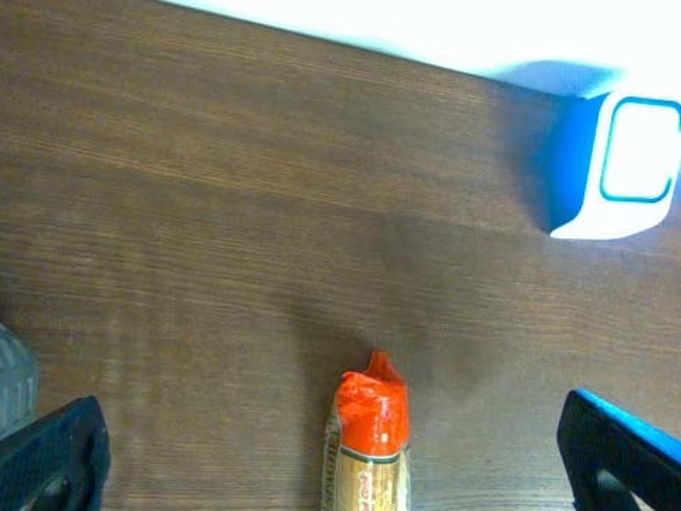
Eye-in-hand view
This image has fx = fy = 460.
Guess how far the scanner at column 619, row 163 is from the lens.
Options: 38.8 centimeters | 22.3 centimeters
38.8 centimeters
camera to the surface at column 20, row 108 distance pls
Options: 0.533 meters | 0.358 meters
0.358 meters
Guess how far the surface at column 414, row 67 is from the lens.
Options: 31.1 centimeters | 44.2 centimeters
44.2 centimeters
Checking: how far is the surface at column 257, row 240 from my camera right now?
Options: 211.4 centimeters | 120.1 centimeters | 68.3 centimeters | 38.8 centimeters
38.8 centimeters
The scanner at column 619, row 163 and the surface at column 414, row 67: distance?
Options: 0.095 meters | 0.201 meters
0.201 meters
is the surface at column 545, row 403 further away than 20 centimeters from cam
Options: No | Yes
Yes
